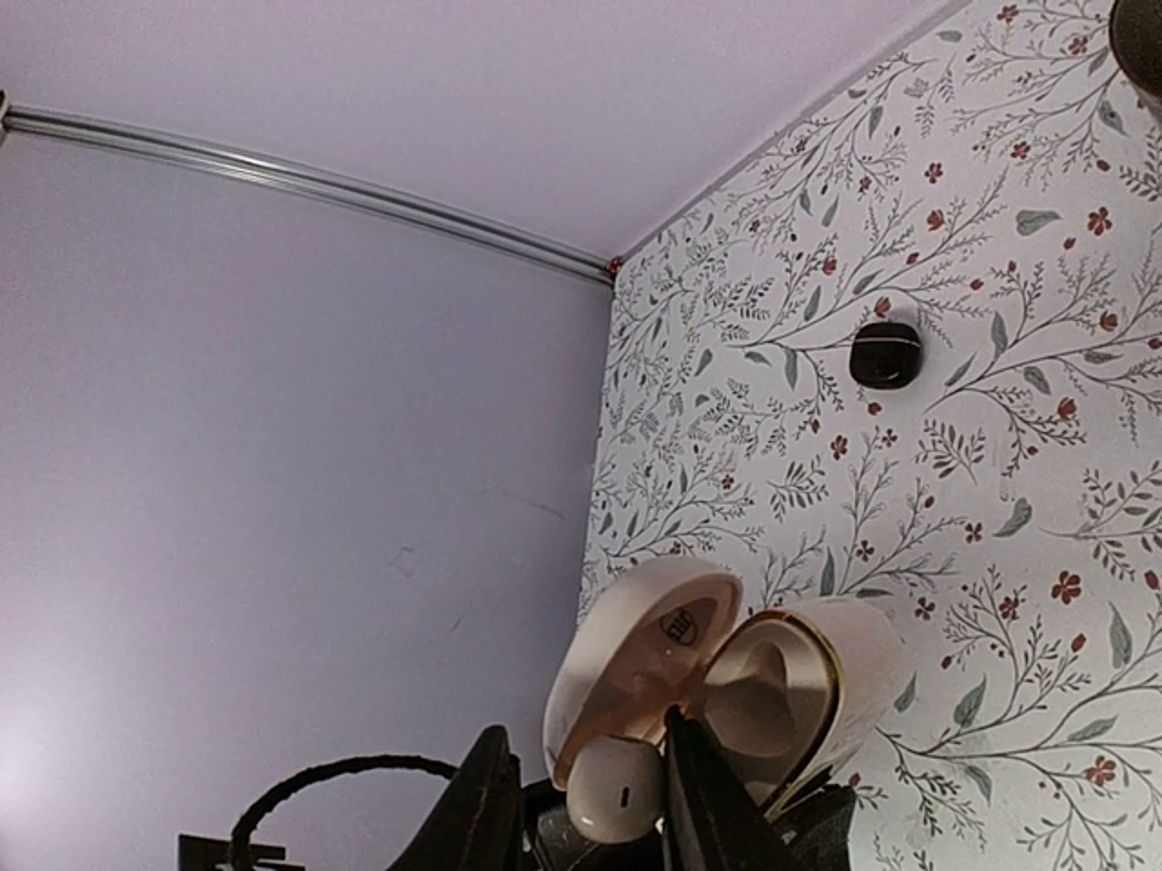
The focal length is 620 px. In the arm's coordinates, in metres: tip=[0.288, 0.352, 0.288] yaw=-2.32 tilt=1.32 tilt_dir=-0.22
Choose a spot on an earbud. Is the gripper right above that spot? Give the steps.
Earbud: pixel (618, 786)
Going straight down, the gripper lands at: (591, 749)
Offset right in the image ~ 0.012 m
Offset up in the image ~ -0.007 m
Image right, in the arm's axes = (cos(yaw), sin(yaw)) = (cos(-2.32), sin(-2.32)) = (-0.681, -0.732)
Image up, in the arm's axes = (-sin(yaw), cos(yaw)) = (0.732, -0.681)
Move = offset right * image right + offset up * image up = 0.012 * (-0.681, -0.732) + (-0.007) * (0.732, -0.681) = (-0.013, -0.004) m
New position = tip + move = (0.288, 0.352) + (-0.013, -0.004) = (0.275, 0.348) m
Distance to move = sqrt((-0.013)**2 + (-0.004)**2) = 0.014 m
Lined up (within 0.02 m)? 0.014 < 0.02, so yes
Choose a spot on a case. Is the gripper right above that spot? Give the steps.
Case: pixel (817, 681)
Going straight down, the gripper lands at: (591, 749)
Offset right in the image ~ 0.037 m
Offset up in the image ~ 0.006 m
Image right, in the arm's axes = (cos(yaw), sin(yaw)) = (cos(-2.32), sin(-2.32)) = (-0.681, -0.732)
Image up, in the arm's axes = (-sin(yaw), cos(yaw)) = (0.732, -0.681)
Move = offset right * image right + offset up * image up = 0.037 * (-0.681, -0.732) + 0.006 * (0.732, -0.681) = (-0.021, -0.031) m
New position = tip + move = (0.288, 0.352) + (-0.021, -0.031) = (0.267, 0.321) m
Distance to move = sqrt((-0.021)**2 + (-0.031)**2) = 0.037 m
Lined up (within 0.02 m)? 0.037 >= 0.02, so no
